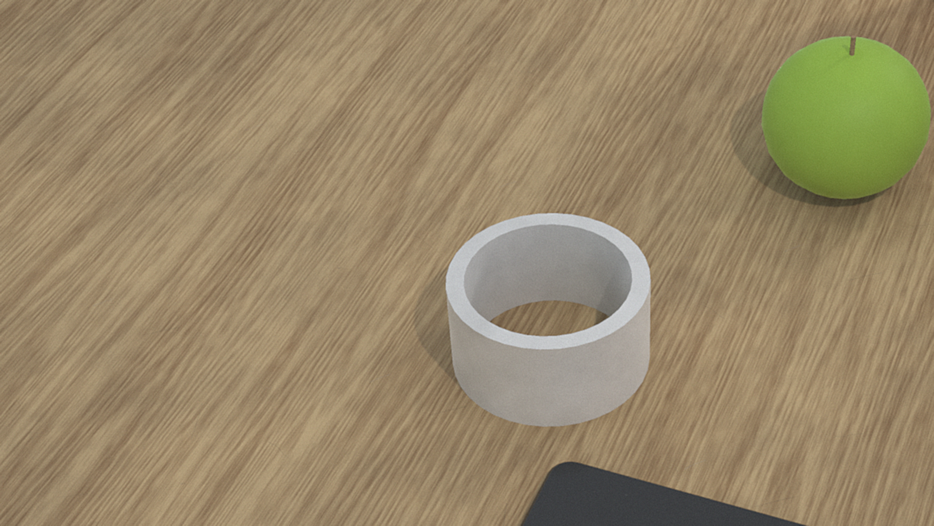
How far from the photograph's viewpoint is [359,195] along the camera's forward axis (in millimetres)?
912

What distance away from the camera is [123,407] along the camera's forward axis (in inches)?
31.66

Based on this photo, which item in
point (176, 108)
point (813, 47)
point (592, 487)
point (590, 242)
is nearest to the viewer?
point (592, 487)

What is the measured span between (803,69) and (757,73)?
122mm

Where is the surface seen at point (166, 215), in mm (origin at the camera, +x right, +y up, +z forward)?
(-158, 25, 909)

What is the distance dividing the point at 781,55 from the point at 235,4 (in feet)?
1.091

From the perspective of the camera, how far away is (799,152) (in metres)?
0.850

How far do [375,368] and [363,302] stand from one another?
0.154 ft

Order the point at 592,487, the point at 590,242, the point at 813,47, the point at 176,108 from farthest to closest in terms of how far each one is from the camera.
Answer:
the point at 176,108
the point at 813,47
the point at 590,242
the point at 592,487

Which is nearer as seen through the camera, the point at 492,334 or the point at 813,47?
the point at 492,334

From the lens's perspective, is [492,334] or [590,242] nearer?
[492,334]

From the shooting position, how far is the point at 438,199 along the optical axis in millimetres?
906

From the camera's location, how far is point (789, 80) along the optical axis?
854 mm

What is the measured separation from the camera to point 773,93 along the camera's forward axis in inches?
34.00

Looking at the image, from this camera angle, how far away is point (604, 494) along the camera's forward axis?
2.411ft

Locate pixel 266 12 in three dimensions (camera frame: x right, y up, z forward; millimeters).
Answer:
(-122, 152, 1052)

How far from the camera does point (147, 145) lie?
3.140 feet

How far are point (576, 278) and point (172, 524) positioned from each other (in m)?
0.223

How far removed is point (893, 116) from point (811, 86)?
4.2 centimetres

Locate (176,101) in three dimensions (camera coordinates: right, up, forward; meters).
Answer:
(-0.165, 0.092, 0.988)

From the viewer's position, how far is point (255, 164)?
3.077 feet

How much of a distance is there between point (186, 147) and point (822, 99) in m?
0.347
